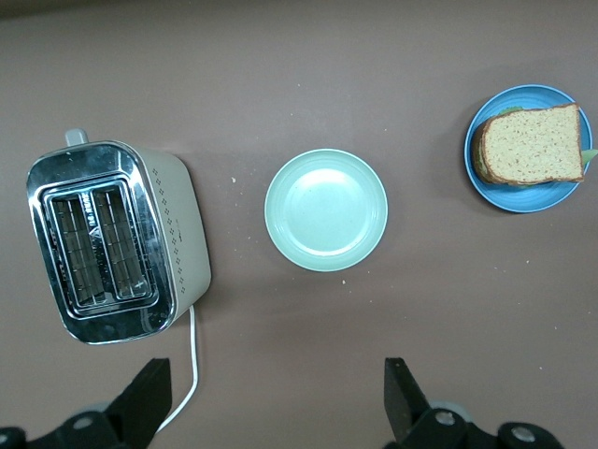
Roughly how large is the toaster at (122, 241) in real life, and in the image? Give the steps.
True size ~ 24.1 cm
Edge pixels: (95, 142), (148, 335)
Apparent size = sqrt((148 - 95)**2 + (335 - 142)**2) = 200 px
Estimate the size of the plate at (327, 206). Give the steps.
True size ~ 19.9 cm
Edge pixels: (264, 210), (387, 210)
Apparent size = 387 - 264 = 123 px
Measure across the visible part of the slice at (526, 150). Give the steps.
True size ~ 11.0 cm
Edge pixels: (524, 109), (529, 184)
Apparent size = sqrt((529 - 524)**2 + (184 - 109)**2) = 75 px
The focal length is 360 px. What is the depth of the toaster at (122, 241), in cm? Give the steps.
Distance from the camera = focal length * true size / apparent size = 360 * 24.1 / 200 = 43.4 cm
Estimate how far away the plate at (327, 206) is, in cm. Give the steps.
Distance from the camera = focal length * true size / apparent size = 360 * 19.9 / 123 = 58.2 cm
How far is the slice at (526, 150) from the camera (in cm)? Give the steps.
Distance from the camera = focal length * true size / apparent size = 360 * 11.0 / 75 = 52.8 cm
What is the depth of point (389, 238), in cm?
61.2
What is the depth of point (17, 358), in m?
0.653
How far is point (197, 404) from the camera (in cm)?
65.4
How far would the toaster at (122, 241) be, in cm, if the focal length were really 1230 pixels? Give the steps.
Distance from the camera = focal length * true size / apparent size = 1230 * 24.1 / 200 = 148.2 cm
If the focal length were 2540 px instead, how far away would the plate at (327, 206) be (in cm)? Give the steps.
Distance from the camera = focal length * true size / apparent size = 2540 * 19.9 / 123 = 410.9 cm
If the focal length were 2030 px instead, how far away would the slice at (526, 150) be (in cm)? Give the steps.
Distance from the camera = focal length * true size / apparent size = 2030 * 11.0 / 75 = 297.7 cm
